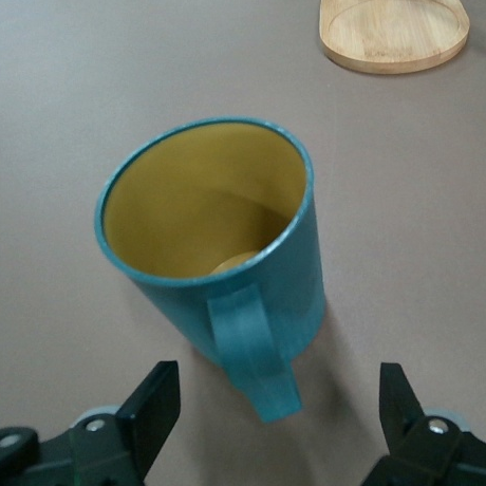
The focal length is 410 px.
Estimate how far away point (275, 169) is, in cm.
18.9
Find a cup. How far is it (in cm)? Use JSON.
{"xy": [206, 216], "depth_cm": 21.3}
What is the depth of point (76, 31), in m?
0.483
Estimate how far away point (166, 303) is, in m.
0.143
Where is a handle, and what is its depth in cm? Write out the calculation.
Position in the image: (257, 370)
Edge pixels: (224, 367), (275, 346)
Apparent size = sqrt((275 - 224)**2 + (367 - 346)**2) = 55 px
Actual size ~ 1.8 cm
Depth = focal length * actual size / apparent size = 410 * 1.8 / 55 = 13.4 cm
